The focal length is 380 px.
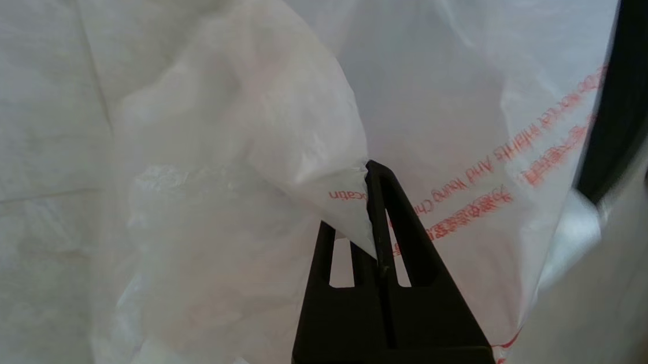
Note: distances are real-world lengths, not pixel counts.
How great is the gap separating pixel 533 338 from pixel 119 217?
2.723 ft

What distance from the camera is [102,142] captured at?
405mm

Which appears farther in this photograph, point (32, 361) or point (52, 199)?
point (32, 361)

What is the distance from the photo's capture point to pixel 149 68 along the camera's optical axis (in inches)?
15.28

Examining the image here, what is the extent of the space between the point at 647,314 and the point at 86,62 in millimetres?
1198

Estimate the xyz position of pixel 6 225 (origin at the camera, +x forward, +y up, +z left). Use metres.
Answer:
(0.421, -0.049, 0.355)

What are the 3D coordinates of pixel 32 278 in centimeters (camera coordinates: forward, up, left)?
(45.6, -11.8, 35.4)

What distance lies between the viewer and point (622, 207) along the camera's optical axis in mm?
698

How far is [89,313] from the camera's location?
495mm

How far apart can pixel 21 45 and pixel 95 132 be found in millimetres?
96

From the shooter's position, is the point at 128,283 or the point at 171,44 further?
the point at 128,283

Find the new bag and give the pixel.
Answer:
[466,123]

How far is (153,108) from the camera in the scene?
0.39 meters

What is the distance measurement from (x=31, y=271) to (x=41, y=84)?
0.760 ft

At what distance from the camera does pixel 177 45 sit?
0.39 meters

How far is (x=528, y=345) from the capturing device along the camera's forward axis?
80.0cm

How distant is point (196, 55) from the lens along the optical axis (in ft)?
1.27
